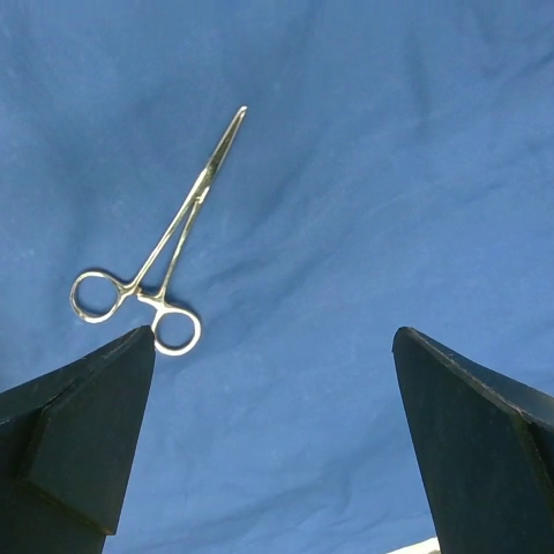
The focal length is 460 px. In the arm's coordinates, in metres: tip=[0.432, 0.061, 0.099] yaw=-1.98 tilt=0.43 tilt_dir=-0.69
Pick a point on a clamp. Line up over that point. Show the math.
Clamp: pixel (159, 248)
Going straight down, the gripper lands at: (255, 247)
Error right in the image ≈ -0.046 m
Error up in the image ≈ 0.002 m
Image right, in the arm's axes = (cos(yaw), sin(yaw)) = (cos(-1.98), sin(-1.98)) = (-0.398, -0.917)
Image up, in the arm's axes = (-sin(yaw), cos(yaw)) = (0.917, -0.398)
Move = error right × image right + error up × image up = -0.046 × (-0.398, -0.917) + 0.002 × (0.917, -0.398) = (0.020, 0.041) m
Goal = tip + move = (0.432, 0.061) + (0.020, 0.041) = (0.452, 0.102) m
Distance to move = √(0.020² + 0.041²) = 0.046 m
Lined up before the move (within 0.02 m)? 0.046 ≥ 0.02, so no
